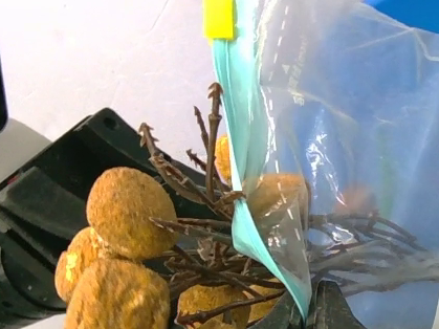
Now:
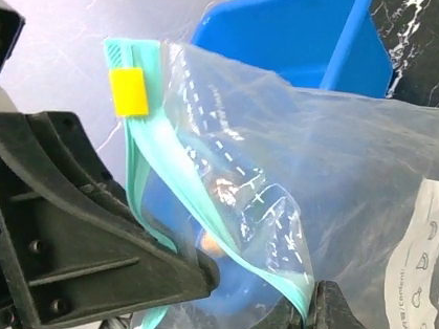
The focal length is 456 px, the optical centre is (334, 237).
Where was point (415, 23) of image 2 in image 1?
out of view
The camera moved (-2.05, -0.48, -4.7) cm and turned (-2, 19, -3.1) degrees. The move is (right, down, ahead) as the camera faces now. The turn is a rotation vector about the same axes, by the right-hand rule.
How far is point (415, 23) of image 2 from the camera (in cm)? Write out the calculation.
Match in image 1: out of view, so can't triangulate
Depth by eye ≈ 58.4 cm
